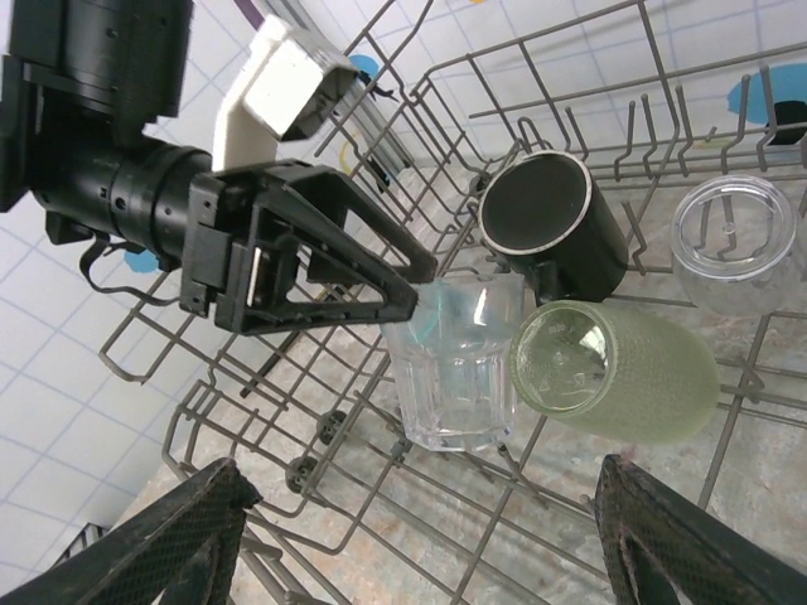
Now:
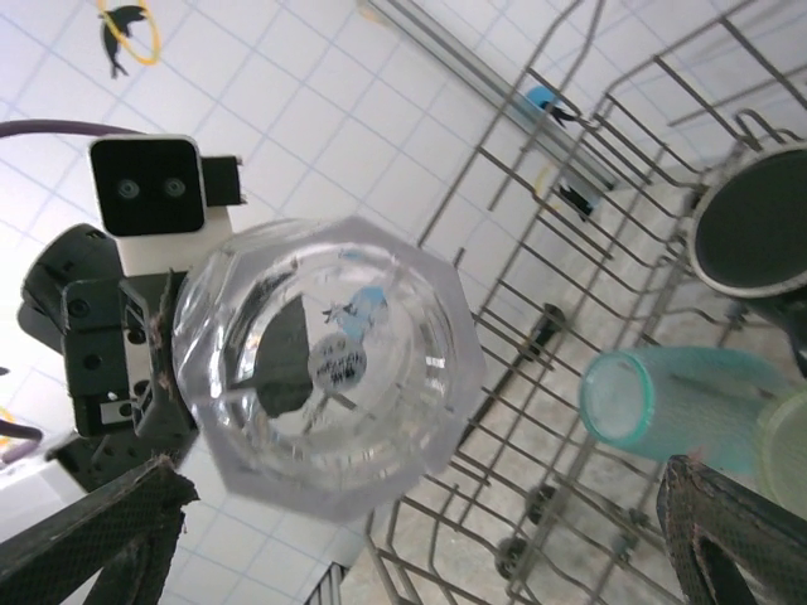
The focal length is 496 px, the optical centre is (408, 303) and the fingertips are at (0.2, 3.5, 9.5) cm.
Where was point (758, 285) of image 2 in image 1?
[520, 247]
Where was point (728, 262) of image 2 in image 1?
[502, 227]
